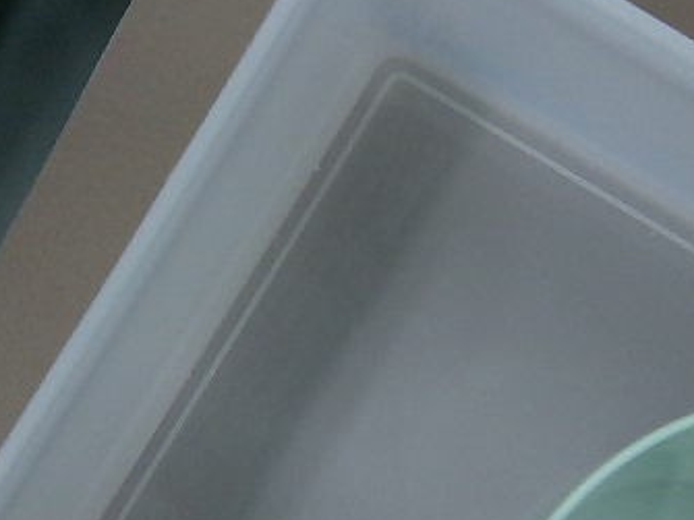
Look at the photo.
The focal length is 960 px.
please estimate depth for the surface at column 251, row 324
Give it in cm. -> It's 31.5 centimetres away.
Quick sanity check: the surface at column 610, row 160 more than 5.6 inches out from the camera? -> yes
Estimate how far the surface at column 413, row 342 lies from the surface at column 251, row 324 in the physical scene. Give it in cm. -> About 5.3 centimetres, straight-line.
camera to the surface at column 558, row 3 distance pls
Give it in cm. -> About 22.6 centimetres from the camera.
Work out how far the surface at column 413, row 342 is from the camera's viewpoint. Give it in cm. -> I'd say 31.2 centimetres.
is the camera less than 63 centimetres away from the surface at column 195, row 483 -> yes
